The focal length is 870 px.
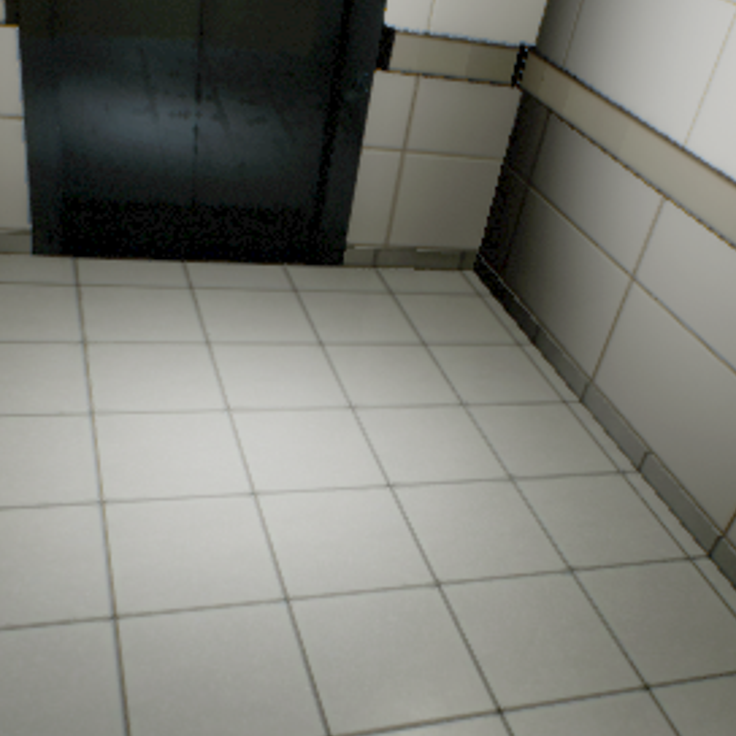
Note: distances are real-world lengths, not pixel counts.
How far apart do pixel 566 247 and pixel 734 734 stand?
231cm

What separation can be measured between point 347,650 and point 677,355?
5.74ft

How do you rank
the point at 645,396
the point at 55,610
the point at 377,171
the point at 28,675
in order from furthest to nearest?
the point at 377,171 → the point at 645,396 → the point at 55,610 → the point at 28,675

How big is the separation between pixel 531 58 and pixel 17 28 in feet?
7.35

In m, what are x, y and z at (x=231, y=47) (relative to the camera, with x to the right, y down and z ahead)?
(-0.60, -1.38, 4.07)

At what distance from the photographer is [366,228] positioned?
460cm

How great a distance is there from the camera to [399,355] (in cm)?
395

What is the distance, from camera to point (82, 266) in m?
4.14

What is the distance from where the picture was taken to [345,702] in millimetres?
2266

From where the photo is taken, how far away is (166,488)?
290cm

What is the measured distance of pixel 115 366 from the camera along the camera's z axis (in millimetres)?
3478

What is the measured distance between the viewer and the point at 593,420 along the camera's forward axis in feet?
12.4

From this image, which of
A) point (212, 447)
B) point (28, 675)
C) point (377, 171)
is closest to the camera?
point (28, 675)

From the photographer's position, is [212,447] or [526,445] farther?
[526,445]

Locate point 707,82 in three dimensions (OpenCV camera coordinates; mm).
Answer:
(1209, -984, 3222)

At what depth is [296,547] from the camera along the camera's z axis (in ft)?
9.05

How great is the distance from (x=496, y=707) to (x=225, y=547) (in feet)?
3.19

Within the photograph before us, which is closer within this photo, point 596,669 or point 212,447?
point 596,669

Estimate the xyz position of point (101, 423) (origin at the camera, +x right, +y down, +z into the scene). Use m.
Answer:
(-0.96, 0.22, 3.15)

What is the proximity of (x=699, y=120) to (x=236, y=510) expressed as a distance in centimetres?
216

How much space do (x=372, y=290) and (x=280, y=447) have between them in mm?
1474

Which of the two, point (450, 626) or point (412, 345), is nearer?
point (450, 626)

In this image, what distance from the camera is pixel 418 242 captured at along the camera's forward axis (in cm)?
473
